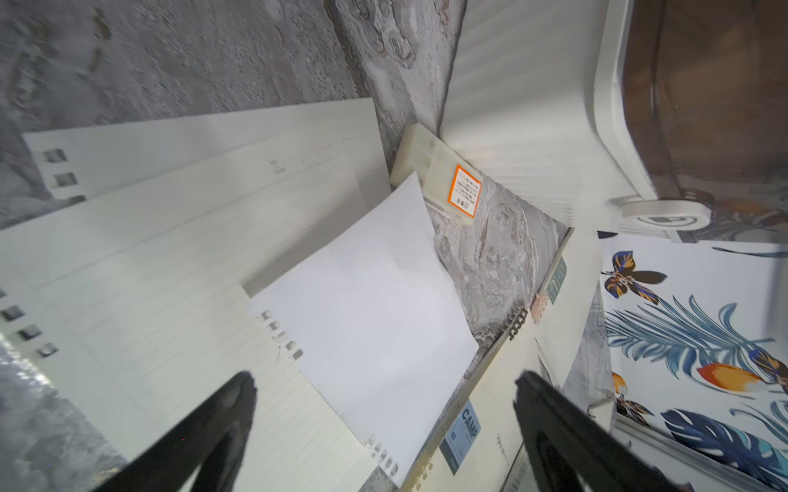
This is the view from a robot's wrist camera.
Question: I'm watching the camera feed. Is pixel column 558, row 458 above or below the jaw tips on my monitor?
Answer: Below

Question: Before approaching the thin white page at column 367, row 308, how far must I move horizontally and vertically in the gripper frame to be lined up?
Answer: 1.6 centimeters left / 5.9 centimeters down

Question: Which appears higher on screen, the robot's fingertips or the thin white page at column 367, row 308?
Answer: The thin white page at column 367, row 308

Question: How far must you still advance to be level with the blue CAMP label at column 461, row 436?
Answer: About 11.1 centimeters

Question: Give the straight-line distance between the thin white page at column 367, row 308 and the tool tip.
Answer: About 12.2 centimeters

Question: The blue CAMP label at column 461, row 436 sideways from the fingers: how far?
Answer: 7.9 centimeters right

